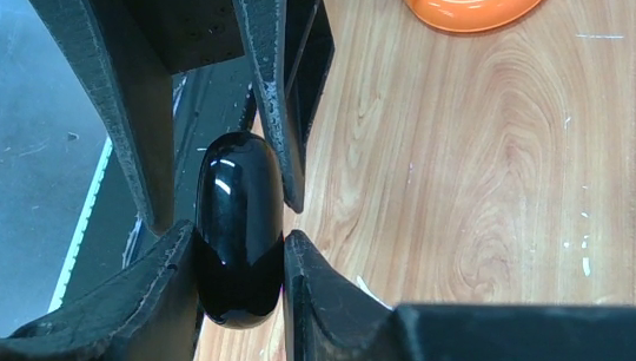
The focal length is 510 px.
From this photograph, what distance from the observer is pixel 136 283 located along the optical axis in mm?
96

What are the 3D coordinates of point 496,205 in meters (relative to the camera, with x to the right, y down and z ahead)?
(0.097, 0.014, 0.290)

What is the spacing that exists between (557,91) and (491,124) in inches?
1.53

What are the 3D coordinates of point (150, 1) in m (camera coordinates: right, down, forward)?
(-0.061, -0.065, 0.178)

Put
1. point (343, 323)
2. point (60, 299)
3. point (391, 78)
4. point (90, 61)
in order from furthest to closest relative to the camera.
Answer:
point (60, 299), point (391, 78), point (90, 61), point (343, 323)

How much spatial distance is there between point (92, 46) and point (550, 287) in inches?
9.43

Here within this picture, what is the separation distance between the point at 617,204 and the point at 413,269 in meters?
0.11

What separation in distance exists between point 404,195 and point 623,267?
0.369 ft

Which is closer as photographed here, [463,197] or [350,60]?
[463,197]

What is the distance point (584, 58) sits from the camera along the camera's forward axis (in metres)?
0.30

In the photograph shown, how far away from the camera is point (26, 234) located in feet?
1.34

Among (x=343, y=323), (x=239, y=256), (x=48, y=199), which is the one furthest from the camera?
(x=48, y=199)

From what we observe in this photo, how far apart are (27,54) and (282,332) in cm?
41.2

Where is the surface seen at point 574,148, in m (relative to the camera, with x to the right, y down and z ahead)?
(0.136, -0.017, 0.287)

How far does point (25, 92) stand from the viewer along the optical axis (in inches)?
18.88

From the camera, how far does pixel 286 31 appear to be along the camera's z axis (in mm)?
172

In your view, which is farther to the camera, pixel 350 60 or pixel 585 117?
pixel 350 60

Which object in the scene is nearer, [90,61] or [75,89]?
[90,61]

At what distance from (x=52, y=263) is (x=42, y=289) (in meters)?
0.02

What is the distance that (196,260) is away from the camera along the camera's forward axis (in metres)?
0.12

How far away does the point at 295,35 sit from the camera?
0.17 metres

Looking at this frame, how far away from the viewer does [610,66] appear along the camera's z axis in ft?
0.97

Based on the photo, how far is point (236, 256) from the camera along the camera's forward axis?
0.396 ft
